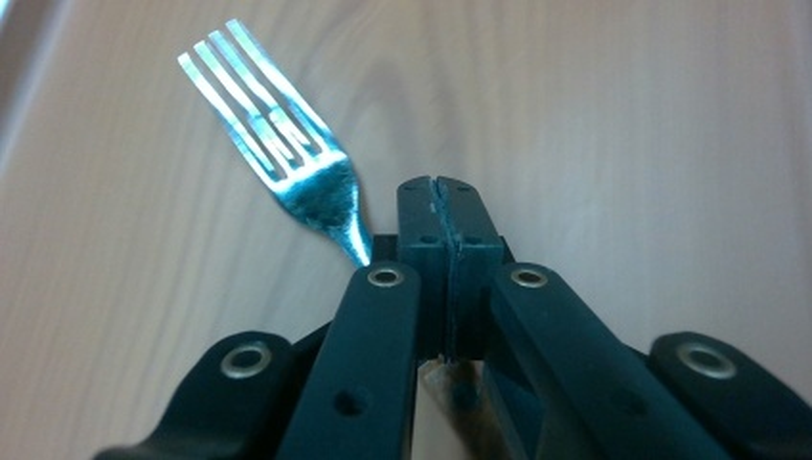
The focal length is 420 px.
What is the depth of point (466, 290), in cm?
8.4
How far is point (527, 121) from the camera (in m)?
0.119
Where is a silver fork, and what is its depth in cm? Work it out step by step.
Location: (292, 150)
Edge pixels: (257, 172), (323, 122)
Apparent size = √((323 − 257)² + (172 − 122)²) = 83 px
Actual size ≈ 2.5 cm
Depth = focal length × actual size / apparent size = 420 × 2.5 / 83 = 12.7 cm
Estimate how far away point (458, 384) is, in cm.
9.0
